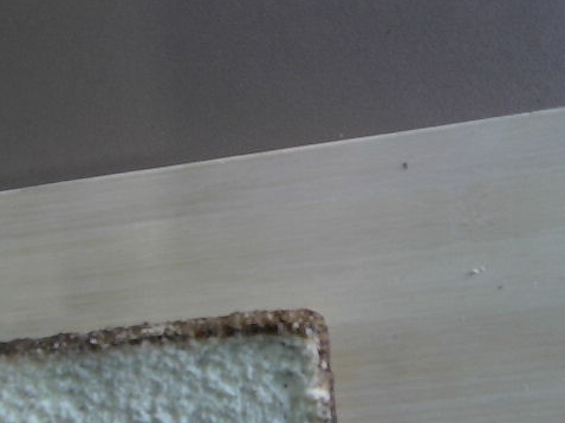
> Can you estimate how far the point at (x=468, y=362) is from the point at (x=277, y=56)?
a) 11.2 centimeters
b) 18.8 centimeters
c) 31.6 centimeters
a
> What's the depth of the point at (x=468, y=362) in this frame?
a) 16.1 centimeters
b) 37.9 centimeters
c) 24.7 centimeters
d) 58.1 centimeters
a
> What distance is the point at (x=374, y=203) from the camera at?
a) 30.7 centimeters
b) 8.9 centimeters
c) 16.5 centimeters
c
> How far from the camera would you say the point at (x=277, y=56) is?
a) 79.6 centimeters
b) 18.0 centimeters
c) 37.9 centimeters
d) 167.5 centimeters
b
